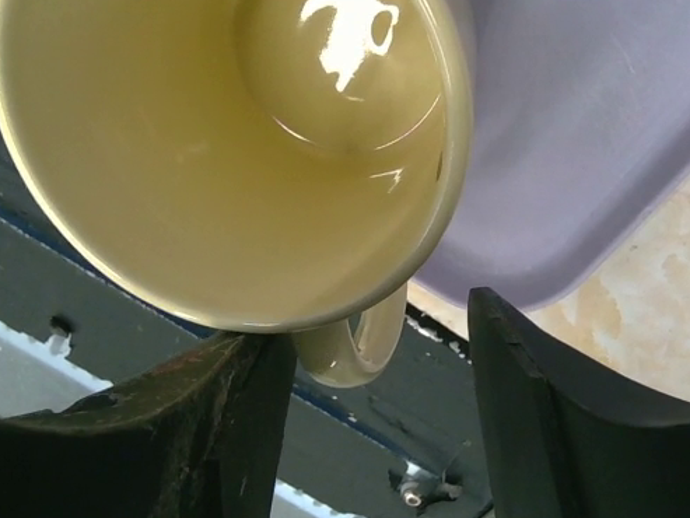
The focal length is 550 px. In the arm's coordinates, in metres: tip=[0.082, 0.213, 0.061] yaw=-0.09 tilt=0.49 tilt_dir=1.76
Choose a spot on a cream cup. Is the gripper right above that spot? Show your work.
Cream cup: pixel (203, 88)
Going straight down, the gripper lands at: (385, 293)
Offset right in the picture ≈ -0.053 m
Offset up in the picture ≈ 0.050 m
Picture right, in the arm's axes = (cos(yaw), sin(yaw)) = (cos(-0.09), sin(-0.09)) = (0.996, -0.090)
Picture up, in the arm's axes = (-sin(yaw), cos(yaw)) = (0.090, 0.996)
Move = offset right × picture right + offset up × picture up = -0.053 × (0.996, -0.090) + 0.050 × (0.090, 0.996) = (-0.048, 0.055) m
Target = tip + move = (0.082, 0.213) + (-0.048, 0.055) = (0.034, 0.268) m
Distance to move = √((-0.048)² + 0.055²) = 0.073 m
Lined up (within 0.02 m)? 0.073 ≥ 0.02, so no
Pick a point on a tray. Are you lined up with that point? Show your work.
Tray: pixel (623, 60)
Going straight down, the gripper lands at: (385, 293)
Offset right in the picture ≈ 0.063 m
Offset up in the picture ≈ 0.057 m
Picture right, in the arm's axes = (cos(yaw), sin(yaw)) = (cos(-0.09), sin(-0.09)) = (0.996, -0.090)
Picture up, in the arm's axes = (-sin(yaw), cos(yaw)) = (0.090, 0.996)
Move = offset right × picture right + offset up × picture up = 0.063 × (0.996, -0.090) + 0.057 × (0.090, 0.996) = (0.068, 0.051) m
Target = tip + move = (0.082, 0.213) + (0.068, 0.051) = (0.150, 0.264) m
Distance to move = √(0.068² + 0.051²) = 0.085 m
Lined up (within 0.02 m)? 0.085 ≥ 0.02, so no
